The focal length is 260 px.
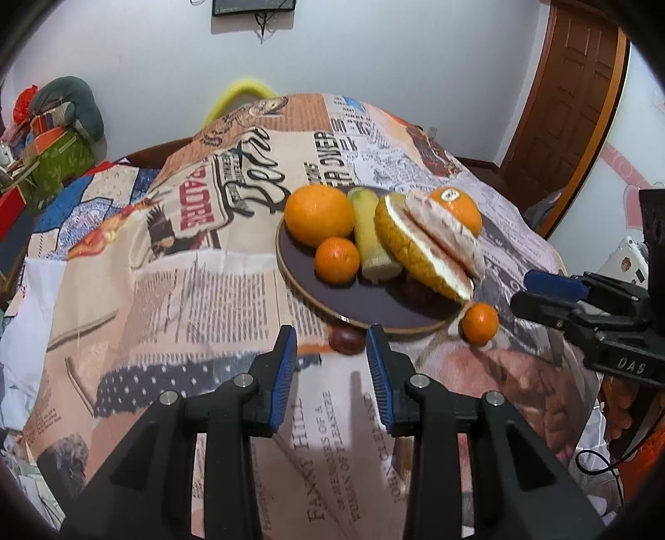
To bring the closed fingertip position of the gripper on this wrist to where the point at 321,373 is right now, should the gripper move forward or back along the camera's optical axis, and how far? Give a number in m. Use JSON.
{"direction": "forward", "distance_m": 0.031}

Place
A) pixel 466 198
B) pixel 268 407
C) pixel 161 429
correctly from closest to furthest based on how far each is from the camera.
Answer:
pixel 161 429
pixel 268 407
pixel 466 198

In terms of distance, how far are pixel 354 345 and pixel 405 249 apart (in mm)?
78

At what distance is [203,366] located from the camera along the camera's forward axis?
148 millimetres

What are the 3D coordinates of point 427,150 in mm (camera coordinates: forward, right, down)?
(503, 212, -263)

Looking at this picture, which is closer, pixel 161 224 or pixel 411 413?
pixel 411 413

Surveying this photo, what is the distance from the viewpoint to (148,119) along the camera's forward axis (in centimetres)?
95.1

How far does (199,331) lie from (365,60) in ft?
5.117

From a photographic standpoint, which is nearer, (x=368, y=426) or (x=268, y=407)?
(x=268, y=407)

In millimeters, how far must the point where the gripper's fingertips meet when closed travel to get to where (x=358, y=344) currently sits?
52

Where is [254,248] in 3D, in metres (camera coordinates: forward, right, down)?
(0.228, -0.072, -0.018)

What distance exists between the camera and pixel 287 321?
0.184 m

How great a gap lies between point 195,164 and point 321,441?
495 mm

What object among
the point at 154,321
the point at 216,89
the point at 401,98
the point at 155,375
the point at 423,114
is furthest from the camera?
the point at 423,114

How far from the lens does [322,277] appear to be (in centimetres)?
20.7

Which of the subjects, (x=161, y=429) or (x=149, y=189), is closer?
(x=161, y=429)

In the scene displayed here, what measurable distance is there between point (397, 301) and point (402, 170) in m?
0.261

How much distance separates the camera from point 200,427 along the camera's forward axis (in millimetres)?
62

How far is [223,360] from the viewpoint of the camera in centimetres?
15.4

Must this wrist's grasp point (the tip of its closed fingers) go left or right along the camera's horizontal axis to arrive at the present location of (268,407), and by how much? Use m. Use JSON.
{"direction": "left", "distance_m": 0.020}

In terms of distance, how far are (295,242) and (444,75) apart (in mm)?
1782

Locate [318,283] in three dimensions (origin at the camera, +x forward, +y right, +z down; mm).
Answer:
(204, -11, 12)

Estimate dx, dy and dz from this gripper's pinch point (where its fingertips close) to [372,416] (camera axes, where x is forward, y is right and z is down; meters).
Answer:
(0.014, 0.026, 0.061)

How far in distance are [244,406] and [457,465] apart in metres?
0.064

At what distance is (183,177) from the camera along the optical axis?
37.6cm

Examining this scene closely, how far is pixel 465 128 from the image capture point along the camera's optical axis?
161.5cm

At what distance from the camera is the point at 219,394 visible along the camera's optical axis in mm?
69
